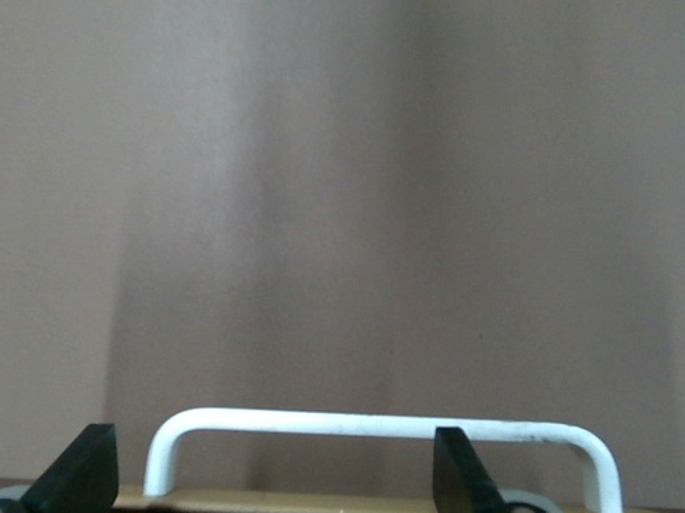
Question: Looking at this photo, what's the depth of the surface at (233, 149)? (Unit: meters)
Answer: Estimated at 0.361 m.

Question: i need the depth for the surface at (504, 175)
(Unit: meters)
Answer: 0.368 m, roughly.

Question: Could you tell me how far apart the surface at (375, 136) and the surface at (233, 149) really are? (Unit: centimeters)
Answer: Somewhere around 9.7 cm.

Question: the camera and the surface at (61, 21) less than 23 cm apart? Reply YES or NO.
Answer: NO

